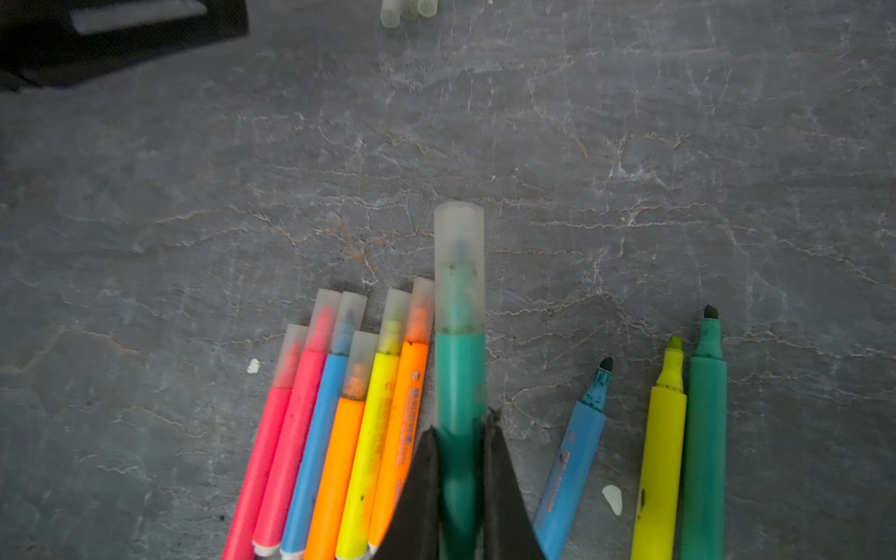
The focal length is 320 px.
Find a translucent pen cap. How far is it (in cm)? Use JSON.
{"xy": [458, 216], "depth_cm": 9.3}
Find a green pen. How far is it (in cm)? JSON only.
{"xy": [462, 409], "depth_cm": 8.6}
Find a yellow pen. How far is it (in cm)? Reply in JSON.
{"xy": [661, 465], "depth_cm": 14.8}
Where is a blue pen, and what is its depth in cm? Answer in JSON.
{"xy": [570, 469], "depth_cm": 15.3}
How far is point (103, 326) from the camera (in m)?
0.23
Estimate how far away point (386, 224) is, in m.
0.21
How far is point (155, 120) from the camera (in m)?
0.28
